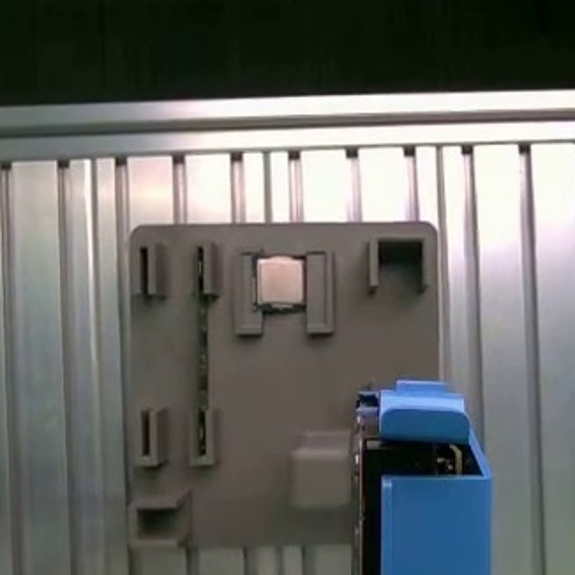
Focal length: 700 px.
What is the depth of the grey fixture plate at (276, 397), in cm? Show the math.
Actual size: about 21.6 cm
Edge pixels: (278, 224), (282, 545)
Size in the image = sqrt((282 - 278)^2 + (545 - 224)^2) = 321 px
Depth = focal length * actual size / size in the image = 700 * 21.6 / 321 = 47.1 cm
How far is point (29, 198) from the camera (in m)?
0.471
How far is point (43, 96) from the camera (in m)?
1.285
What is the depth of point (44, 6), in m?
1.283
